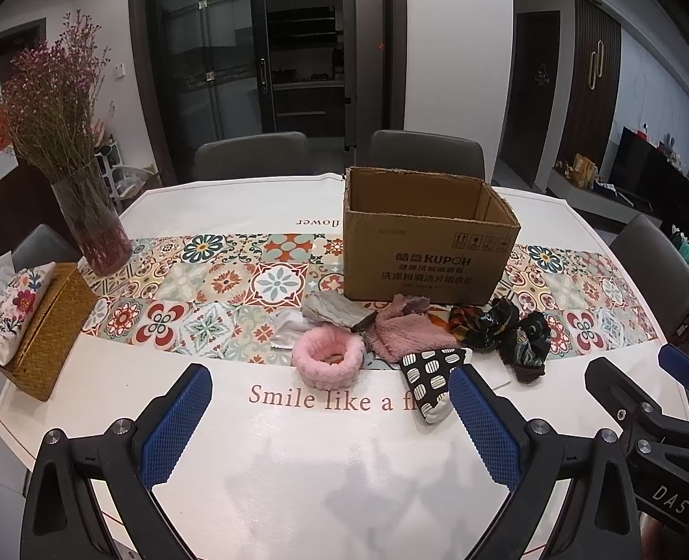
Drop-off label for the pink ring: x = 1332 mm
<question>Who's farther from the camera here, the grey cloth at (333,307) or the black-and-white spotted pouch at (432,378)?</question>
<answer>The grey cloth</answer>
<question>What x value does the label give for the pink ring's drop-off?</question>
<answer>The label gives an x value of 1332 mm.</answer>
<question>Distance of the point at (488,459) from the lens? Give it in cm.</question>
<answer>Around 7.2 centimeters</answer>
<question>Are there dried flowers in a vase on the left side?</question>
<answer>Yes, there are.</answer>
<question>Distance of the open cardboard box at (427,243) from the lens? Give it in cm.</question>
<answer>Around 34.1 centimeters</answer>
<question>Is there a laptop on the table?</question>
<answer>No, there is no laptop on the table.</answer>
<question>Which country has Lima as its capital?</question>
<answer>Peru</answer>
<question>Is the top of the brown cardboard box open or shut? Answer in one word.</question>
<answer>Open</answer>
